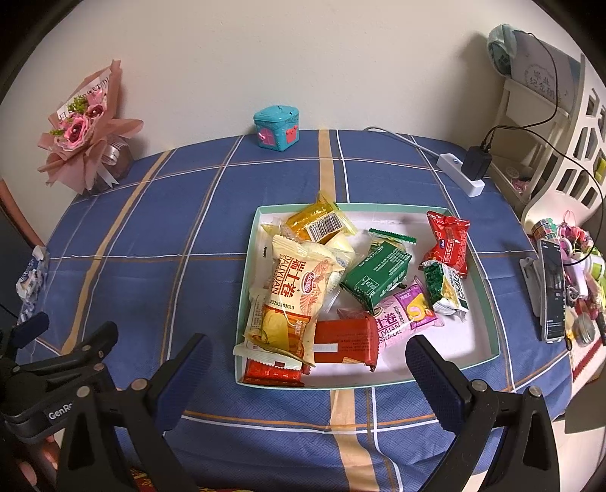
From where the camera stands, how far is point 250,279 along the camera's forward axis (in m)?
0.26

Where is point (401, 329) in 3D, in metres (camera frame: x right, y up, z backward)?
(0.092, -0.061, -0.208)

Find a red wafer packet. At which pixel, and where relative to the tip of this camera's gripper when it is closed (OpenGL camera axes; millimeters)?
(347,341), offset (34, -29, -65)

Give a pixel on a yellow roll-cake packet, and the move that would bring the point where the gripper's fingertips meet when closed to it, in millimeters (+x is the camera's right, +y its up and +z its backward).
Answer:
[294, 299], offset (-11, 10, -53)

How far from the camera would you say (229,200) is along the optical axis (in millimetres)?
365

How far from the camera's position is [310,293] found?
0.18 metres

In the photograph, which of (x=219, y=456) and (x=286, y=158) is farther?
(x=286, y=158)

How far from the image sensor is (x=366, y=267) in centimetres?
23.2

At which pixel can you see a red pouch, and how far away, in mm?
(449, 242), 250 mm

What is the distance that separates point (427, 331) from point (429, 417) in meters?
0.10

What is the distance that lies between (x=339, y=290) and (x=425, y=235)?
0.17 metres

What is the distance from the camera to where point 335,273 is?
0.664 feet

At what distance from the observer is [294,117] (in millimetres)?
406

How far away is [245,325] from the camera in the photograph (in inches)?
8.97

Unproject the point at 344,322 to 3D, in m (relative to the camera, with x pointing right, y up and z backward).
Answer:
(0.033, -0.050, -0.200)

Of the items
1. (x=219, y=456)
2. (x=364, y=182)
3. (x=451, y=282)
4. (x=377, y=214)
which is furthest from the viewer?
(x=364, y=182)

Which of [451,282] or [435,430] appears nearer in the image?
[435,430]

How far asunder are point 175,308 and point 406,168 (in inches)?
18.36

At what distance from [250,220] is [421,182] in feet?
1.04

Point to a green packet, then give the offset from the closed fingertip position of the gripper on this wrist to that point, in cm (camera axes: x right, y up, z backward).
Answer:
[377, 274], offset (6.8, 2.8, -9.3)

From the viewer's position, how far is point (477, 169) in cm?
33.0

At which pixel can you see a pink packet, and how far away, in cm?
(403, 316), 21.2 cm
